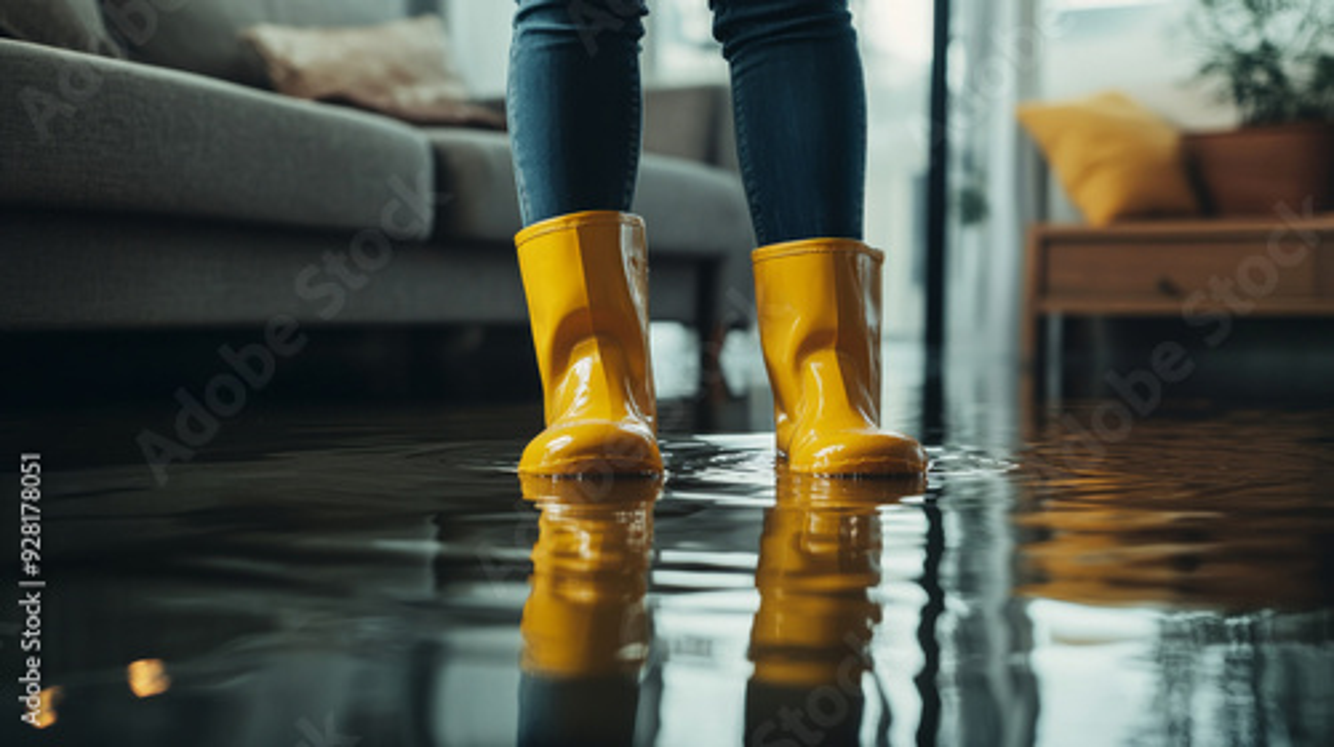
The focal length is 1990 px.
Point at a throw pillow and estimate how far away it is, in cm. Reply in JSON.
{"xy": [372, 70], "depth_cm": 342.3}
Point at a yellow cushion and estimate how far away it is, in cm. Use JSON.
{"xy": [1113, 158], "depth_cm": 415.9}
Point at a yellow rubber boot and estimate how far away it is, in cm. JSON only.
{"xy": [590, 345], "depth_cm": 201.5}
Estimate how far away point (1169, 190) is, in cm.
409.7
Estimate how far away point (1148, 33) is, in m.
4.673
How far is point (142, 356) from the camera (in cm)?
314.3
